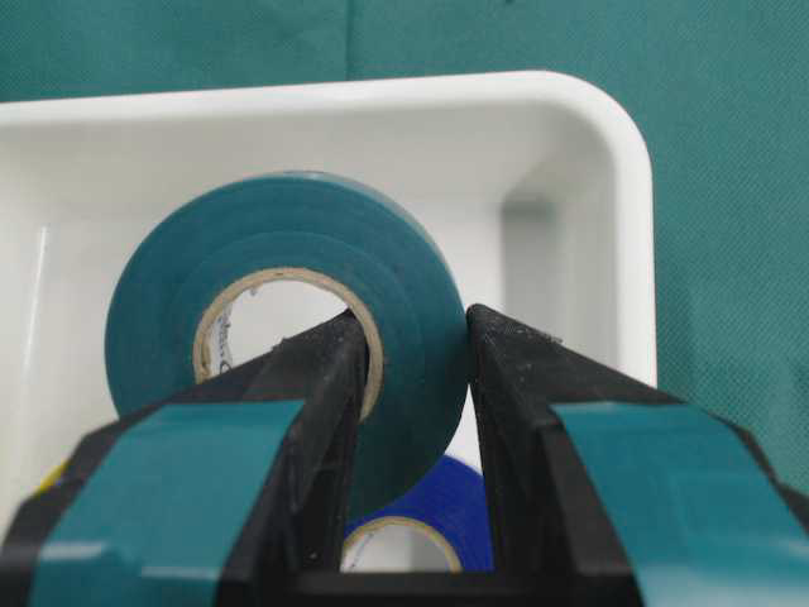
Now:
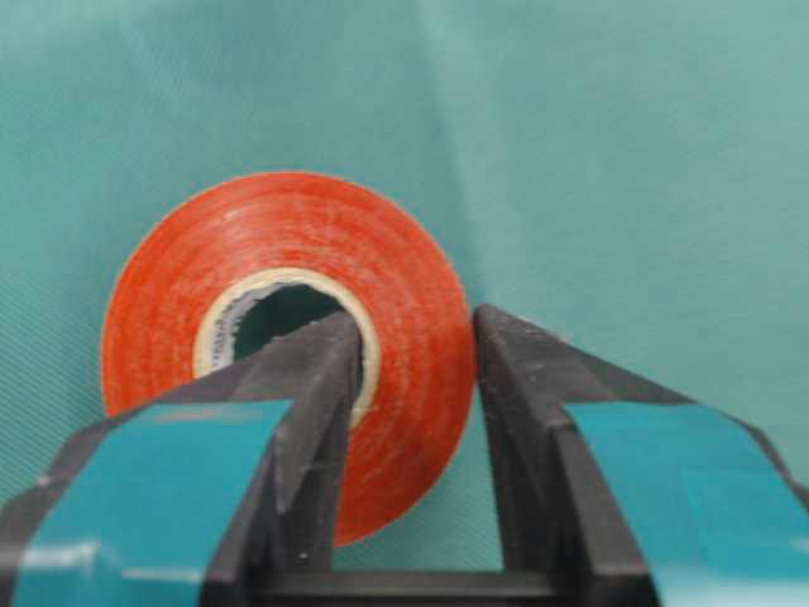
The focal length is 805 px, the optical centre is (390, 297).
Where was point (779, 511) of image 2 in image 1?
on the gripper
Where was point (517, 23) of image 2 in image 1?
out of view
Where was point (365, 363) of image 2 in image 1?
moved
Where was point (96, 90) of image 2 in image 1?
out of view
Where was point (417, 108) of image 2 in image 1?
out of view
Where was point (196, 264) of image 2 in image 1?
moved
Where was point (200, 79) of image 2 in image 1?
out of view
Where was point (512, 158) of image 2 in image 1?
out of view
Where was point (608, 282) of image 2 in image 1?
out of view
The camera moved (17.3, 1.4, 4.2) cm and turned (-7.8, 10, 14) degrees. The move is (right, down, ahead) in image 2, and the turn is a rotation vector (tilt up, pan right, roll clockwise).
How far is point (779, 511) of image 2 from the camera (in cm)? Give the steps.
Same point in image 1: it moves with the camera, so can't triangulate
Estimated depth ≈ 7.6 cm
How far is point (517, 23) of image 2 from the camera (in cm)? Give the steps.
Same point in image 1: out of view, so can't triangulate
Estimated depth ≈ 18.7 cm
